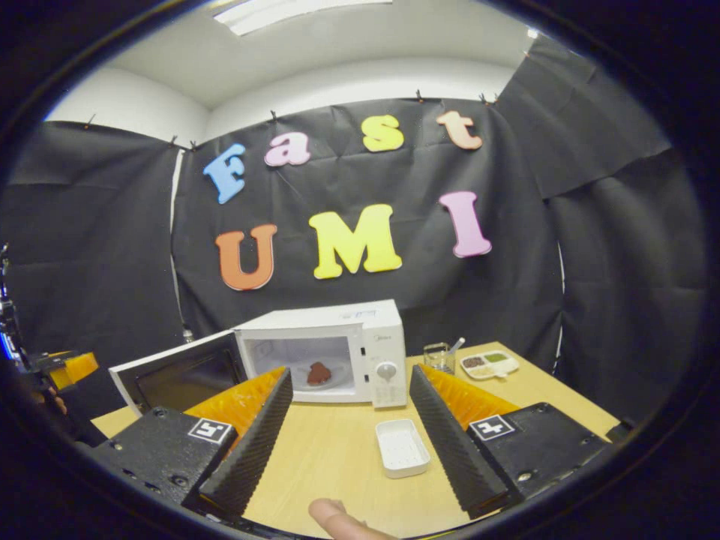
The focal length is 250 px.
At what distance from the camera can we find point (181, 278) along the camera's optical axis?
897 millimetres

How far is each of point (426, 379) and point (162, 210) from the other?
1.261 meters

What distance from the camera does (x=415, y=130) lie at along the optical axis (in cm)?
97.0

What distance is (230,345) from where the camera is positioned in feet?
1.671

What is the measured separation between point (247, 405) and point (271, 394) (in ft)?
0.056

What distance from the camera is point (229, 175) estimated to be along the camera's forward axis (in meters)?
0.950

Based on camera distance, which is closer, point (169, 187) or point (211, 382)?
point (211, 382)

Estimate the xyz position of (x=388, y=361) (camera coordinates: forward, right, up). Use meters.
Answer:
(0.475, 0.062, -0.220)

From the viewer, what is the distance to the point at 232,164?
0.953 m

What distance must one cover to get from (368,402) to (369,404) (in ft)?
0.037

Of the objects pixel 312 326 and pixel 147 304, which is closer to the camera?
pixel 312 326

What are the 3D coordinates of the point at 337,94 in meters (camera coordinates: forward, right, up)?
(1.048, -0.105, 1.167)

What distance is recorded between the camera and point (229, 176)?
37.41 inches

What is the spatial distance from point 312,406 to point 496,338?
0.806 metres

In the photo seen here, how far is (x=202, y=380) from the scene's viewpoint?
39.0 centimetres

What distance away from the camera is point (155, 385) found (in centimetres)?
26.6

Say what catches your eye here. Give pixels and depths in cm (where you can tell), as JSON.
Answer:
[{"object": "empty white dish", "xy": [402, 448], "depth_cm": 31.9}, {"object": "divided tray", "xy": [490, 364], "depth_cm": 62.4}, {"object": "microwave", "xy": [323, 352], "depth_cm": 79.7}, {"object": "glass", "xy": [437, 356]}]

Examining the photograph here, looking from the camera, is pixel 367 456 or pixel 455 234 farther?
pixel 455 234
